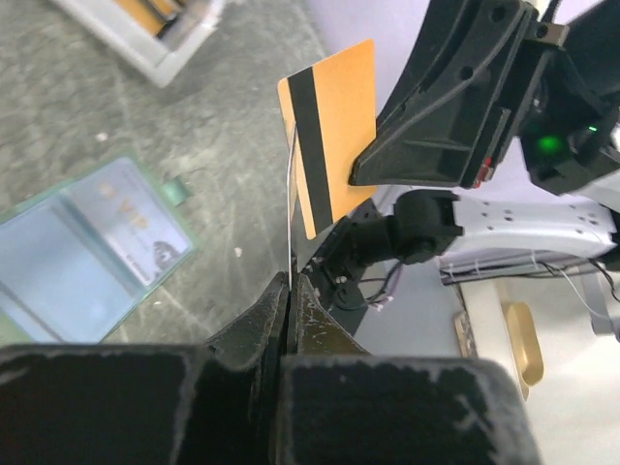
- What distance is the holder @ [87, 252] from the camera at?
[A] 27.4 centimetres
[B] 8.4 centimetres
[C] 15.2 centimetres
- A
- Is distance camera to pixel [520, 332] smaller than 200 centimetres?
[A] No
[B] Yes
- B
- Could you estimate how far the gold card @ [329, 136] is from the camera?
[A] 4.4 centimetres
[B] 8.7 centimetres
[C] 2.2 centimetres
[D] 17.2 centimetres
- D
